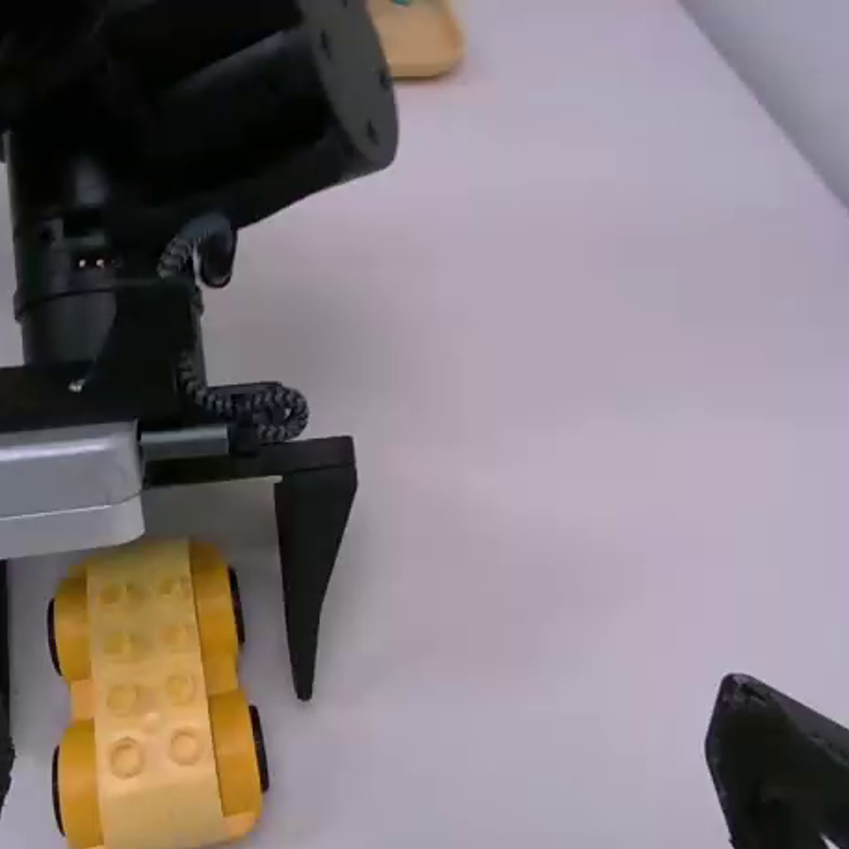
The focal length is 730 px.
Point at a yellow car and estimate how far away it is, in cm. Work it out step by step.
Location: (147, 695)
Edges: (73, 711), (243, 691)
Size in pixels = √((243 - 73)² + (711 - 691)²) = 171 px
True size ≈ 5.1 cm
Distance = focal length × true size / size in pixels = 730 × 5.1 / 171 = 21.8 cm
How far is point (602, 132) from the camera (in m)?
0.445
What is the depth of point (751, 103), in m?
0.484
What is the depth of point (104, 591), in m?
0.221
